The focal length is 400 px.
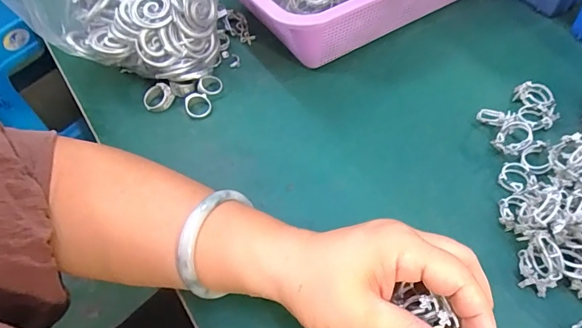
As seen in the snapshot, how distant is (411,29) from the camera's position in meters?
0.437

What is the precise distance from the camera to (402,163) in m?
0.336

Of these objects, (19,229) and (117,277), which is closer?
(19,229)

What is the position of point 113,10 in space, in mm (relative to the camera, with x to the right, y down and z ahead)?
(-165, -144, 389)

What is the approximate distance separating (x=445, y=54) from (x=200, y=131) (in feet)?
0.850

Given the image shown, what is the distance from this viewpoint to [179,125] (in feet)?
1.234

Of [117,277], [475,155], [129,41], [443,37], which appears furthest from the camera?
[443,37]

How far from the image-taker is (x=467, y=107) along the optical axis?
36.1 centimetres

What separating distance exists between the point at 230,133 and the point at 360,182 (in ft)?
0.414

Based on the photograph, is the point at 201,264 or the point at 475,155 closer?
the point at 201,264

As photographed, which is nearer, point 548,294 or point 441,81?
point 548,294

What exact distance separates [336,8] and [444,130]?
143 millimetres

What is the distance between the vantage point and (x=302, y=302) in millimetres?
205

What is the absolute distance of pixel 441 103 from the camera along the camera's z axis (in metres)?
0.369

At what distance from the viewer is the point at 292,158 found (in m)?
0.343

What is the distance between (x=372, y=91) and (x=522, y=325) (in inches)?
9.24

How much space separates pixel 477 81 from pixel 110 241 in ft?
1.123

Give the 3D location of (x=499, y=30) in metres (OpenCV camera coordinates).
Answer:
(0.229, -0.147, 0.417)

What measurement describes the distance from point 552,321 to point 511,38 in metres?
0.293

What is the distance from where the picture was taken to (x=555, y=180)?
0.277 meters

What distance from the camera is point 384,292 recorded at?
0.668 ft

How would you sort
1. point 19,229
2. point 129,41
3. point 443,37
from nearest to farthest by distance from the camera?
point 19,229 → point 129,41 → point 443,37

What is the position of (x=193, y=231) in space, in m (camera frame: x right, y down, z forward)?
(-0.057, 0.039, 0.240)
